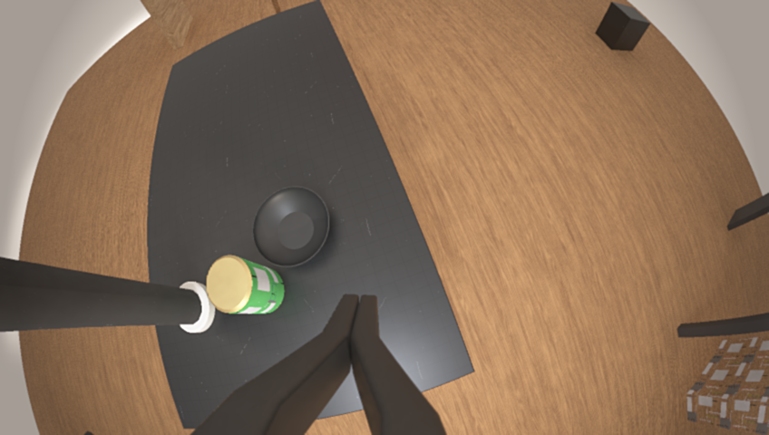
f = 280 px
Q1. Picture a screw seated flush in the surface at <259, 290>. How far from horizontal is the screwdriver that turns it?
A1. 0°

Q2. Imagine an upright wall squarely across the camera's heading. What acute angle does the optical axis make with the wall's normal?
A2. 71°

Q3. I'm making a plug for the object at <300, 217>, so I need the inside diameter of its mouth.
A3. 13cm

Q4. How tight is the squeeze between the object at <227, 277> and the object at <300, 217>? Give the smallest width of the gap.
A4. 1cm

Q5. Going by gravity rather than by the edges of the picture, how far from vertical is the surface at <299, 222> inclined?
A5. 90°

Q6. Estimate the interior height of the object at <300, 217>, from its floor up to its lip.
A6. 3cm

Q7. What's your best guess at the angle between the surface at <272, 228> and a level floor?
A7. 30°

